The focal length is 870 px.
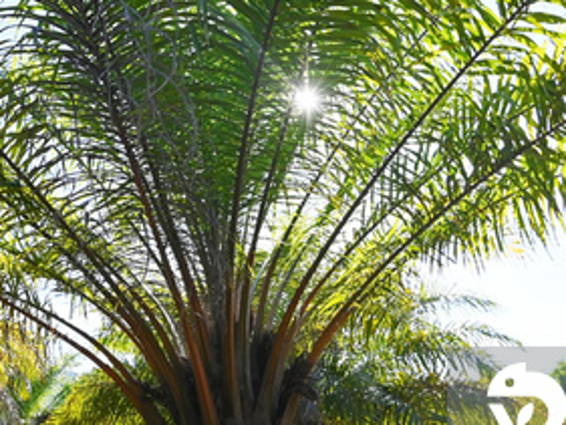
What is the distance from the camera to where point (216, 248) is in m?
5.20

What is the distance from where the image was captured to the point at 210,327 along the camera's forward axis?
552 cm

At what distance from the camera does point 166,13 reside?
156 inches

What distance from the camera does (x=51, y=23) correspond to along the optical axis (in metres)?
3.73

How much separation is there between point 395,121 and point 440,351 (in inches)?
189

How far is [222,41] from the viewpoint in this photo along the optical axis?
14.5 feet

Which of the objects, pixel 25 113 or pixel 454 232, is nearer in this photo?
pixel 25 113

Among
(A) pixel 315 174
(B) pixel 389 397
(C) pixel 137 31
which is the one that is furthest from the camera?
(B) pixel 389 397

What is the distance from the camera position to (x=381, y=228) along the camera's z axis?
6.36 m

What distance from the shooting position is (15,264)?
19.0ft

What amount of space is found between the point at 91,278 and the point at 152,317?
0.46 meters

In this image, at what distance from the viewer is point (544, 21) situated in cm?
492

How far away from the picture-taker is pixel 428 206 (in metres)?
5.82

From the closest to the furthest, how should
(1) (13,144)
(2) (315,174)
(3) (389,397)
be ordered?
(1) (13,144) < (2) (315,174) < (3) (389,397)

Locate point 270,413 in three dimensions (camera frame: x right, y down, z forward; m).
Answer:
(-0.09, 1.22, 5.59)

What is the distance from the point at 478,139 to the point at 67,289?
2.80 metres

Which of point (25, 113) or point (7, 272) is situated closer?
point (25, 113)

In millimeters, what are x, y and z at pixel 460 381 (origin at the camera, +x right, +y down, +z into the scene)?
(1825, 1763, 10028)

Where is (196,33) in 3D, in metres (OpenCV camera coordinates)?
(-0.40, -0.85, 4.06)

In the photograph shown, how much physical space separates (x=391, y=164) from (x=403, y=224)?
780 millimetres

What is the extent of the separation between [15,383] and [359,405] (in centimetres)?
485

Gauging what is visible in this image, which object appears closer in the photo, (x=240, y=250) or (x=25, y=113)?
(x=25, y=113)

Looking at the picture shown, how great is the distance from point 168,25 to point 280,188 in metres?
1.75
